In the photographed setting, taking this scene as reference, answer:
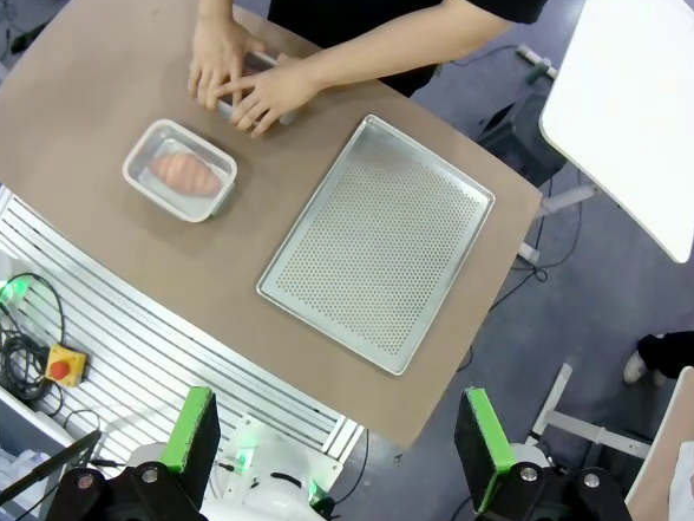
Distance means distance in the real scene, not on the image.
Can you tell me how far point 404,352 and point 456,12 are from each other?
57.6cm

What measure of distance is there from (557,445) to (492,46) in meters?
1.98

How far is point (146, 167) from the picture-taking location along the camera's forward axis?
730 mm

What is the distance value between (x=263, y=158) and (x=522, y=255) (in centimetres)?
131.9

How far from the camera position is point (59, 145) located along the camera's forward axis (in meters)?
0.71

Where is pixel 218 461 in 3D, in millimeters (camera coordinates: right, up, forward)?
(-273, -427, 817)

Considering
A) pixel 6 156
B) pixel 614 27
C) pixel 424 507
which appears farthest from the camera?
pixel 424 507

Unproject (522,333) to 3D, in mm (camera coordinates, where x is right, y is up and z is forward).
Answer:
(765, -313, 1743)

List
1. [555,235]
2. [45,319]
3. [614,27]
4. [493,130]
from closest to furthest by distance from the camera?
[45,319], [614,27], [493,130], [555,235]

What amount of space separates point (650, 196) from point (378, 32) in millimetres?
837

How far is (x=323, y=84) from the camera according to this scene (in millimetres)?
662

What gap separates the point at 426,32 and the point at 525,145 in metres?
0.97

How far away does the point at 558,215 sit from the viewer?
1.83 m

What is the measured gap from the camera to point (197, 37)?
65.7cm

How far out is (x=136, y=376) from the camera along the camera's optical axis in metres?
0.82

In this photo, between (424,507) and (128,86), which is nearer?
(128,86)

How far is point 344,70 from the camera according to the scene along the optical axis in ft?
2.08

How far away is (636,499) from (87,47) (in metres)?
1.89

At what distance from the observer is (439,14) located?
54.2 centimetres

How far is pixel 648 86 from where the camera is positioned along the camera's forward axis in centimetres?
97.3

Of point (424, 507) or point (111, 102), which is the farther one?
point (424, 507)

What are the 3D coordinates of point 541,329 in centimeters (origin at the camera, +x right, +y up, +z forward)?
(86.6, -29.8, 175.9)

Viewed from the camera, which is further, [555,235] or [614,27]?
[555,235]
